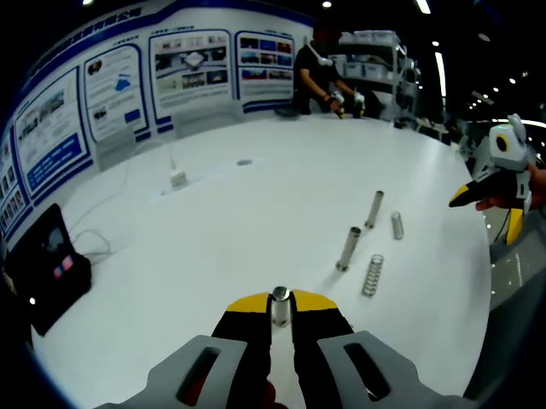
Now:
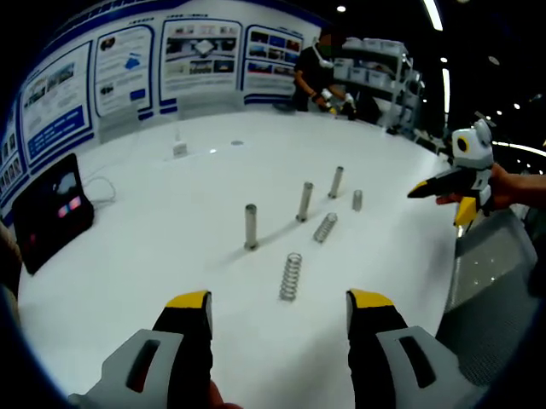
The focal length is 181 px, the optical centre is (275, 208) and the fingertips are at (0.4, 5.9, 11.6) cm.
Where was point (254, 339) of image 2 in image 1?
out of view
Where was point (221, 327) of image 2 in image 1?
out of view
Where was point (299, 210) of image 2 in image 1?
[341, 257]
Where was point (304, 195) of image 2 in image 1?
[348, 241]
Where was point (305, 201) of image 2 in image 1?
[350, 247]
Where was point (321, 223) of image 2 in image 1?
[367, 271]
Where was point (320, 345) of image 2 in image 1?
out of view
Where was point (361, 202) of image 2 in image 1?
[401, 227]
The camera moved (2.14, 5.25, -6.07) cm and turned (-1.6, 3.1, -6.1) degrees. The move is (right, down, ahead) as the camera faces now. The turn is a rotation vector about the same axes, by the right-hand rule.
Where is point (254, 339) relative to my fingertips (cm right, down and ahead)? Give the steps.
Match in image 1: out of view, so can't triangulate
Depth by eye ≈ 12.5 cm
Right of the camera ≈ -1.8 cm
Down from the camera ≈ 11.2 cm
From the fingertips = (right, down, depth) - fingertips = (-1.8, 11.2, 12.5) - (0.4, 5.9, 11.6) = (-2.2, 5.3, 0.9) cm
Would closing now pinch that exact spot? no
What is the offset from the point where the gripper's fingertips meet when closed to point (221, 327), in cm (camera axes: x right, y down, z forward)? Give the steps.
Match in image 1: out of view, so can't triangulate
Depth by eye ≈ 13.0 cm
Right of the camera ≈ -4.8 cm
Down from the camera ≈ 10.5 cm
From the fingertips = (right, down, depth) - fingertips = (-4.8, 10.5, 13.0) - (0.4, 5.9, 11.6) = (-5.2, 4.6, 1.4) cm
Would closing now pinch that exact spot? no
